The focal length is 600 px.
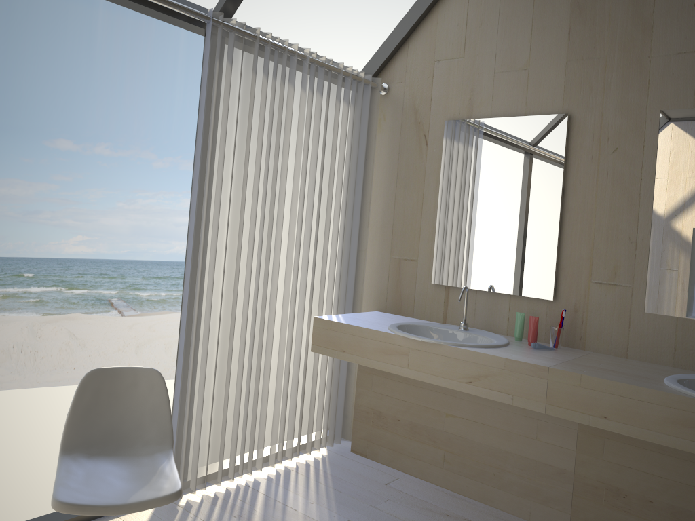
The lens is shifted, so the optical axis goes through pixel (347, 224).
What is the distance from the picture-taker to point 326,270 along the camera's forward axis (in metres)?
3.16

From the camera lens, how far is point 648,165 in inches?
101

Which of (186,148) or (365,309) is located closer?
(365,309)

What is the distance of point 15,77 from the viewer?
1114 cm

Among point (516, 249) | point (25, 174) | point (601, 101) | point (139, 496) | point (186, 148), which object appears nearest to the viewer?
point (139, 496)

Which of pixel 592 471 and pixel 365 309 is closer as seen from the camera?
pixel 592 471

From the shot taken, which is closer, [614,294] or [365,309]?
[614,294]

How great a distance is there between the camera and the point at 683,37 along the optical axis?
2.51m

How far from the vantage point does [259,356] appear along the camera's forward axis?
2839 mm

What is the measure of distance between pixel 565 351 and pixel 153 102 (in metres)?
11.5

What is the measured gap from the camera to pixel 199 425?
260 cm

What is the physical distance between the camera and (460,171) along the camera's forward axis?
10.2 feet

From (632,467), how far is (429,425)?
947 millimetres

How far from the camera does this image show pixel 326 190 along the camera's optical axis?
10.4 ft

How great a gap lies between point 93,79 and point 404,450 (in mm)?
11068

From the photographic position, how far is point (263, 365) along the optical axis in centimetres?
290

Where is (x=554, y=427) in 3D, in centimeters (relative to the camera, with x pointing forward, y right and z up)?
(262, 91, -89)

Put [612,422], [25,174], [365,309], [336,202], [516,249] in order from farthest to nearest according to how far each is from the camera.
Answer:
[25,174] → [365,309] → [336,202] → [516,249] → [612,422]

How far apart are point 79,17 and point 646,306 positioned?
1209 cm

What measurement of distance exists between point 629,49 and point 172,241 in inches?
450

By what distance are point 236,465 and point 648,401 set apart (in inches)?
70.8

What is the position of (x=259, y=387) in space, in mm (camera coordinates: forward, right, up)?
(2902, -425, -789)

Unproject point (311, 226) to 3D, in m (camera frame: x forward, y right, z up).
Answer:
(3.06, -0.18, -0.01)
